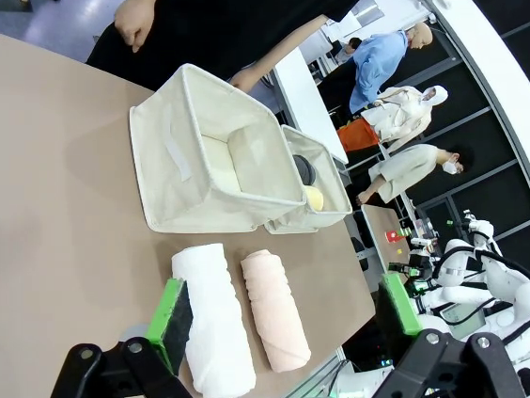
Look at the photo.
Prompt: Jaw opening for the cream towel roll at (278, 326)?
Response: Approximately 7.4 cm.

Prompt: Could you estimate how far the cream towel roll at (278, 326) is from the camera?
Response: Approximately 53.8 cm.

